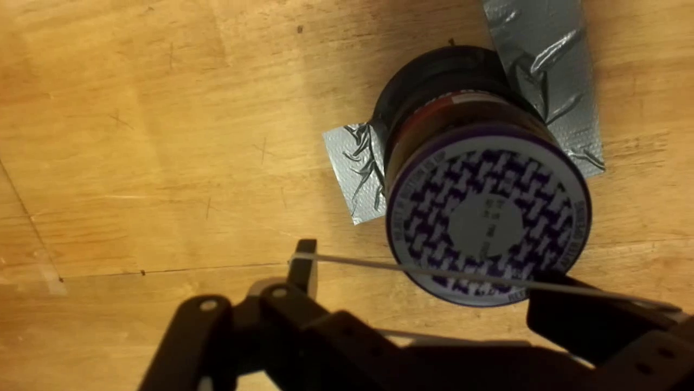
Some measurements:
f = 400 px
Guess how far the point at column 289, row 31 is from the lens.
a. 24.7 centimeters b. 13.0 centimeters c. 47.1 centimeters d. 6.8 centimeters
a.
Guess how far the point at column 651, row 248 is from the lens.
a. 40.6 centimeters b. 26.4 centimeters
b.
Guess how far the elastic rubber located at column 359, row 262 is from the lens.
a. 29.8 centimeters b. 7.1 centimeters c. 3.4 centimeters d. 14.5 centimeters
a.
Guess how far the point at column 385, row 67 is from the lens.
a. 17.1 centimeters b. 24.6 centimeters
b.
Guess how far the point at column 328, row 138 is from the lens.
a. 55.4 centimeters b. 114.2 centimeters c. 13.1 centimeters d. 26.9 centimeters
d.
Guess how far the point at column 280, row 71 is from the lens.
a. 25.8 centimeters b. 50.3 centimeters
a.
